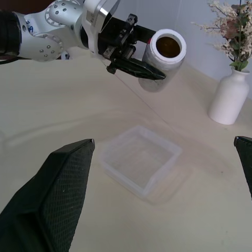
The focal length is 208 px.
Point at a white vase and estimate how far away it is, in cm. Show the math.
Pixel: (227, 99)
Endpoints: (218, 122), (240, 72)
Size in the image = sqrt((240 - 218)**2 + (122 - 72)**2) = 55 px
True size ~ 14.0 cm
Depth = focal length * true size / size in the image = 208 * 14.0 / 55 = 52.9 cm
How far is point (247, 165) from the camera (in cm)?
9.1
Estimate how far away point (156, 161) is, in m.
0.390
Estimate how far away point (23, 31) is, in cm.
27.9
